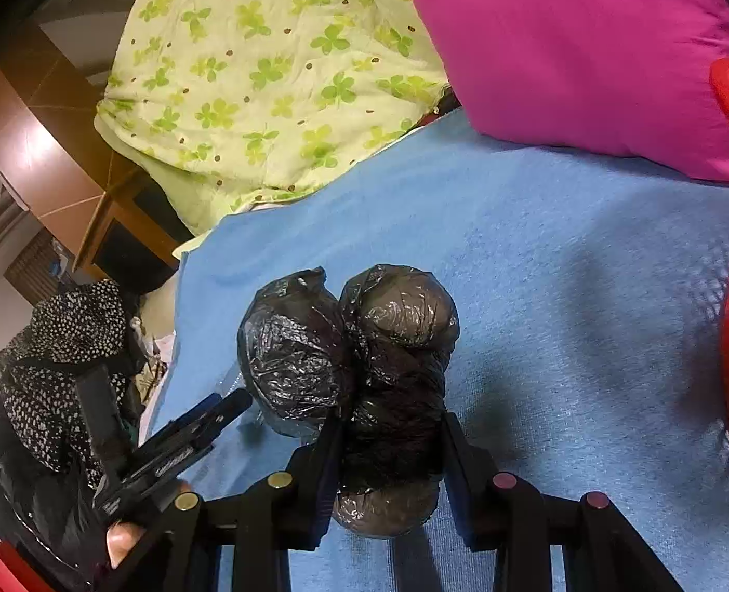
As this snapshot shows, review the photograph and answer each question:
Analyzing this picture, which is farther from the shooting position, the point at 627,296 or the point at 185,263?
the point at 185,263

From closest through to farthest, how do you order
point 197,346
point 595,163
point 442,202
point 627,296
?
1. point 627,296
2. point 595,163
3. point 442,202
4. point 197,346

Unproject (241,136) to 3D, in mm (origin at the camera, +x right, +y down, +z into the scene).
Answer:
(-342, -446, 760)

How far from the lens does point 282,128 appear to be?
29.61 inches

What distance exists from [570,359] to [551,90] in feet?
0.74

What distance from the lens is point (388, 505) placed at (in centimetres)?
9.2

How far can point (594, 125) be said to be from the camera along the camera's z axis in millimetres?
195

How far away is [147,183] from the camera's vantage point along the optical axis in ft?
2.90

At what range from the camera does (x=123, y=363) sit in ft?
2.03

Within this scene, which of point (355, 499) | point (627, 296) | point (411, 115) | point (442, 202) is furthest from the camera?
point (411, 115)

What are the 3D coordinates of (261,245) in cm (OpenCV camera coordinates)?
(-19.5, -9.9, 58.1)

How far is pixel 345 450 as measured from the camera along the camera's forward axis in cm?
10.5

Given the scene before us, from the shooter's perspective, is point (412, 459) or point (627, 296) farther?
point (627, 296)

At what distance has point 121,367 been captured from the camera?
0.60 metres

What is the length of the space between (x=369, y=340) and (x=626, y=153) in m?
0.29

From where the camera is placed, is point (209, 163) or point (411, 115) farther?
point (209, 163)

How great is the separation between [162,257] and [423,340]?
1.07 m

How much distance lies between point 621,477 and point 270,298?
0.586ft

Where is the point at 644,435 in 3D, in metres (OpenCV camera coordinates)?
(0.135, 0.063, 0.099)

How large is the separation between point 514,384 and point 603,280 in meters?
0.09

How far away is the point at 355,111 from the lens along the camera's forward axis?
0.69m

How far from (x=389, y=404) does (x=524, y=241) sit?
184 millimetres

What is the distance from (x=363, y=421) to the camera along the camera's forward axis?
0.11 m
